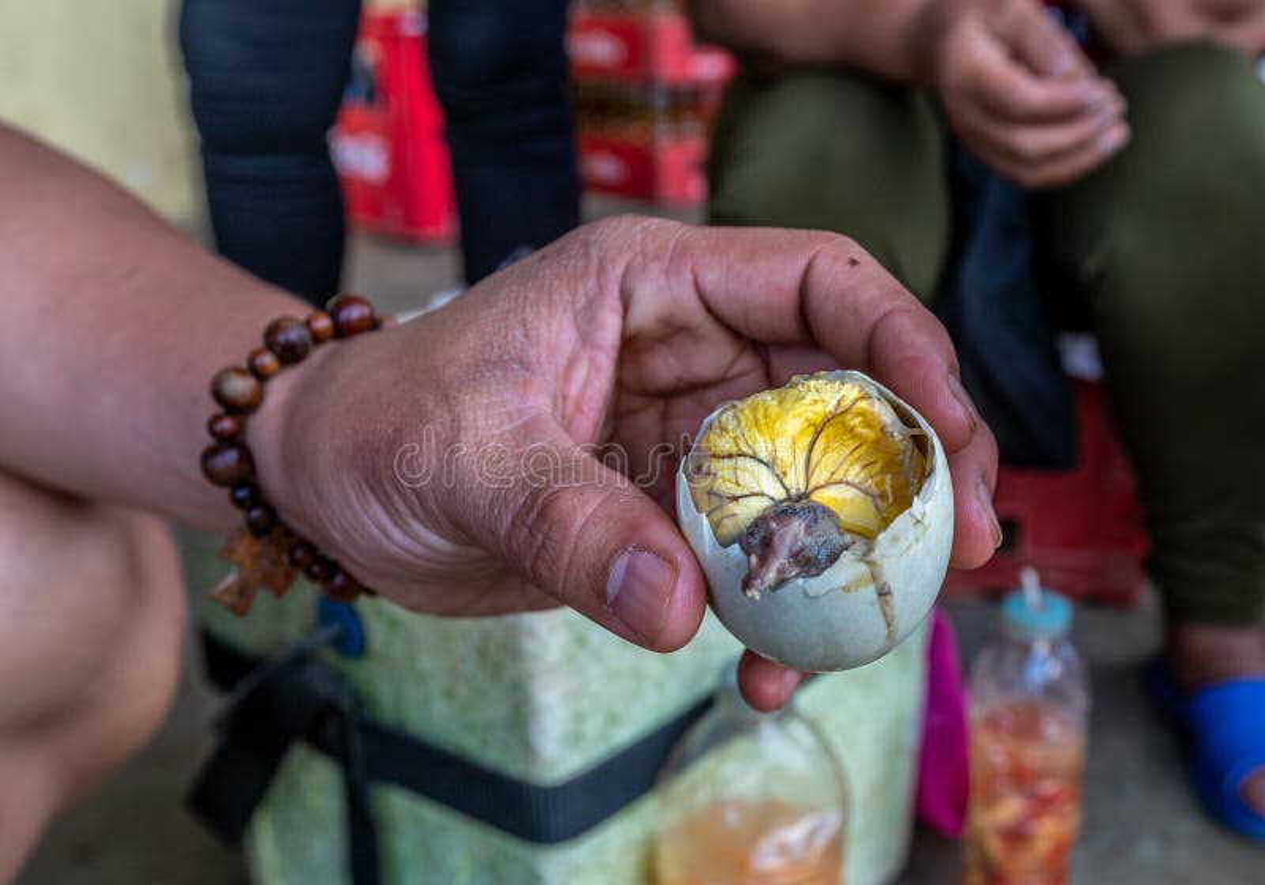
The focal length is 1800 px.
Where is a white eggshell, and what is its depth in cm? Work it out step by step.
Position in the image: (842, 590)
Opposite edges: (725, 625), (952, 523)
Apparent size = sqrt((952 - 725)^2 + (625 - 523)^2) = 249 px
Physical size: about 4.6 cm
Distance = focal length * physical size / apparent size = 1800 * 4.6 / 249 = 33.3 cm
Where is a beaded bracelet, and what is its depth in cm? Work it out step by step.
Position in the image: (237, 463)
Opposite edges: (244, 612), (291, 318)
Apparent size = sqrt((291 - 244)^2 + (612 - 318)^2) = 298 px
Physical size: about 6.8 cm
Distance = focal length * physical size / apparent size = 1800 * 6.8 / 298 = 41.1 cm
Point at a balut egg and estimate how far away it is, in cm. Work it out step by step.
Position in the image: (819, 520)
Opposite edges: (797, 378), (842, 669)
Apparent size = sqrt((842 - 797)^2 + (669 - 378)^2) = 294 px
Physical size: about 5.5 cm
Distance = focal length * physical size / apparent size = 1800 * 5.5 / 294 = 33.7 cm
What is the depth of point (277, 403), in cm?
40.3
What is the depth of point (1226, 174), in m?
0.575
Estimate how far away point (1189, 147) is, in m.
0.581
